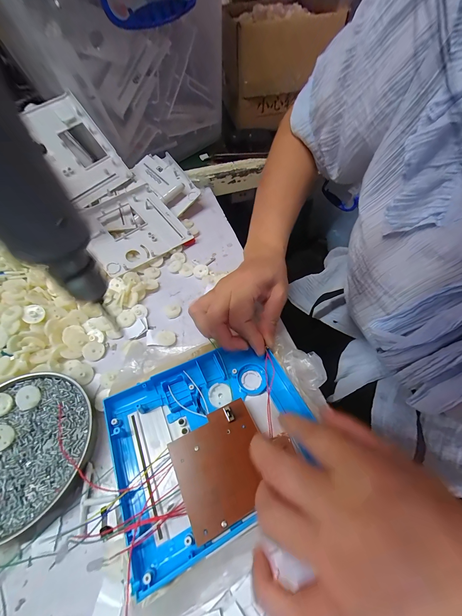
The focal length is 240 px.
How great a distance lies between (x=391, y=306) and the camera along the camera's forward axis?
20.6 centimetres

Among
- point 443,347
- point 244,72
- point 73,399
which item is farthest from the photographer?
point 244,72

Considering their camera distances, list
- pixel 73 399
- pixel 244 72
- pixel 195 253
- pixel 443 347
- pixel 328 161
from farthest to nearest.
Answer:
1. pixel 244 72
2. pixel 195 253
3. pixel 328 161
4. pixel 73 399
5. pixel 443 347

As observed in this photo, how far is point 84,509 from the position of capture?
0.665 ft

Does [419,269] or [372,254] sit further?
[372,254]

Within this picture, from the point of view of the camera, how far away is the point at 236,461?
18.9 centimetres

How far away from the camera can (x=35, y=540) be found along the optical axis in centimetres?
19.7

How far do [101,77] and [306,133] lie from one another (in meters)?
0.375

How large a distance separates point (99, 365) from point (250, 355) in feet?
0.605

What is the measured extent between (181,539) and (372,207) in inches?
12.09

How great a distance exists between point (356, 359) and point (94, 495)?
0.317 metres

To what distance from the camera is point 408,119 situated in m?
0.175

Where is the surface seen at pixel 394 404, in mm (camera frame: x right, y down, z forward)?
(192, 114, 277)

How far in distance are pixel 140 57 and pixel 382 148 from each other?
0.434 m

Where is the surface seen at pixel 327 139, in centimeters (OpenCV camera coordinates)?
(11.1, -19.4, 27.2)

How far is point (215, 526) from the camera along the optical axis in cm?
16.5

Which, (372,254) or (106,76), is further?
(106,76)

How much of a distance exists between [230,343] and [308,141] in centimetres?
27.9

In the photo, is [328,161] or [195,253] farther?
[195,253]

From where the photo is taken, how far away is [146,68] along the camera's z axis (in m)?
0.399

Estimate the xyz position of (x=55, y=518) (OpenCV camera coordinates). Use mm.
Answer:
(-152, 183, 204)

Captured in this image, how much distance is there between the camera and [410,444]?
0.276m

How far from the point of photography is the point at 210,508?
171 millimetres
